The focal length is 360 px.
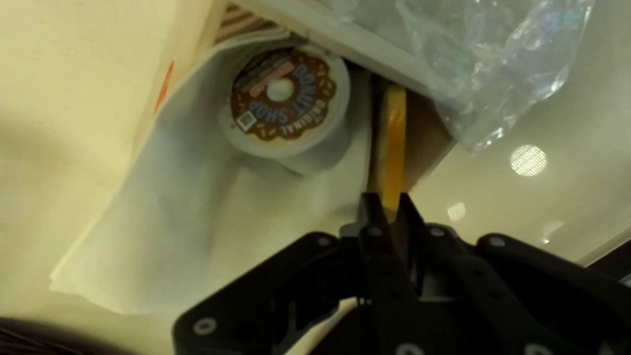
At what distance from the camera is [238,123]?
0.134m

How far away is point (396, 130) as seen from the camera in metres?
0.151

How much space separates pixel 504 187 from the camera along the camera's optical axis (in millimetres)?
344

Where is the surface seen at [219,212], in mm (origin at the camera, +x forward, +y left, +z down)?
(162, 44, 15)

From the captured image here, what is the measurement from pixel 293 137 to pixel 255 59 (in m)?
0.032

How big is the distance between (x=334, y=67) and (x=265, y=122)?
32mm

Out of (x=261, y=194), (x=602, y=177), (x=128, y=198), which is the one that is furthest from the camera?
(x=602, y=177)

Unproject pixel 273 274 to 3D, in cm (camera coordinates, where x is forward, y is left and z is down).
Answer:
(10.2, 1.2, 2.7)

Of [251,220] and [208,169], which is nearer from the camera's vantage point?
[208,169]

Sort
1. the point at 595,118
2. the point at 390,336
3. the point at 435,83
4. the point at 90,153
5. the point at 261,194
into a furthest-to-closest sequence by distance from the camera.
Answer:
1. the point at 595,118
2. the point at 90,153
3. the point at 261,194
4. the point at 435,83
5. the point at 390,336

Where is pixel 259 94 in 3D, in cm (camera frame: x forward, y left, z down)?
(13.3, 2.1, -3.1)

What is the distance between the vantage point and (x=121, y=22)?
15.6 centimetres

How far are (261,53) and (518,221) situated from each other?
375 mm

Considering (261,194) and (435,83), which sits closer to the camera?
(435,83)

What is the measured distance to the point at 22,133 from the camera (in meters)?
0.174

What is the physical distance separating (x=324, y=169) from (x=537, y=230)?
0.377 metres

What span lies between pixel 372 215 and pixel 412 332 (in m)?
0.072

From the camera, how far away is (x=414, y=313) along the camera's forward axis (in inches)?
3.14

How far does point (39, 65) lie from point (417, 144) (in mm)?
172

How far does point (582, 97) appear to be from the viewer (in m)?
0.290

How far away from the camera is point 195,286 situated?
0.517ft

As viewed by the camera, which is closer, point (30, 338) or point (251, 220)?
point (251, 220)

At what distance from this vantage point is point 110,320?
11.37 inches
